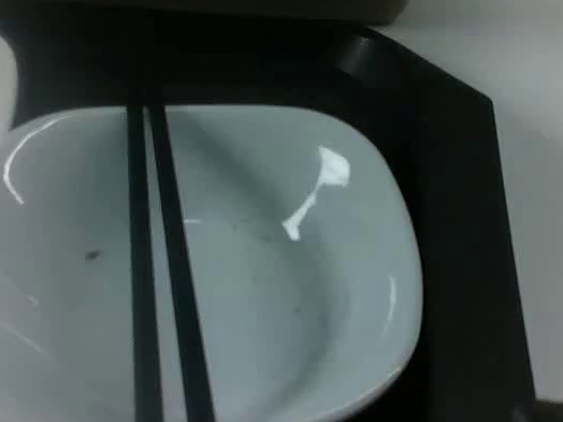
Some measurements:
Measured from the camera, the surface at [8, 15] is 38 cm away.
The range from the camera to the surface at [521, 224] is 31 cm.
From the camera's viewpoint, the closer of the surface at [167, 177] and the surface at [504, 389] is the surface at [504, 389].
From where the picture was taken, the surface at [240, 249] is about 28 cm away.
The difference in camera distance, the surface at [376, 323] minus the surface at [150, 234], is -5 cm.
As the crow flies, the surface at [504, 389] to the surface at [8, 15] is 25 cm.
